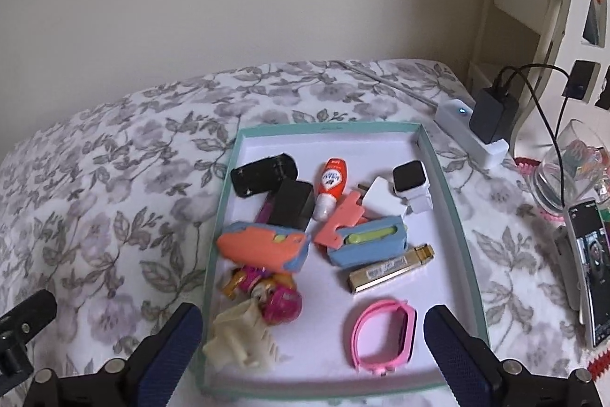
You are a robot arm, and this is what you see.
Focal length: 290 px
- Which sits closer to the camera, the black toy car or the teal-rimmed white tray, in this frame?
A: the black toy car B: the teal-rimmed white tray
- B
- Which sits closer to the camera, the cream hair clip or the gold bar, in this frame?
A: the cream hair clip B: the gold bar
- A
- Which sits closer to the camera, the black charger or the orange-and-blue toy, in this frame?
A: the black charger B: the orange-and-blue toy
- B
- How long would the blue case be if I held it up to a ruler?
A: 34 mm B: 69 mm
- B
- Give me the depth of the pink wristband.
A: 433 mm B: 116 mm C: 837 mm D: 224 mm
- D
- How wide is the blue case, for grasping purposes?
A: 37 mm B: 18 mm
- A
- More than 10 mm wide: is that true of the black toy car?
A: Yes B: No
- A
